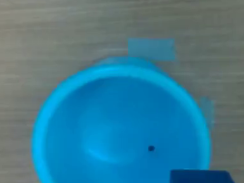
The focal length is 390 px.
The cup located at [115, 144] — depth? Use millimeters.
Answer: Roughly 288 mm from the viewpoint.
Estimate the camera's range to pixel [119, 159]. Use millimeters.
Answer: Pixel [119, 159] sits about 289 mm away.
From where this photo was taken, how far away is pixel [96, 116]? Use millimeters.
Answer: Somewhere near 283 mm.
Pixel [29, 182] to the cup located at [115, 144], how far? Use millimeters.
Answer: Estimated: 76 mm.
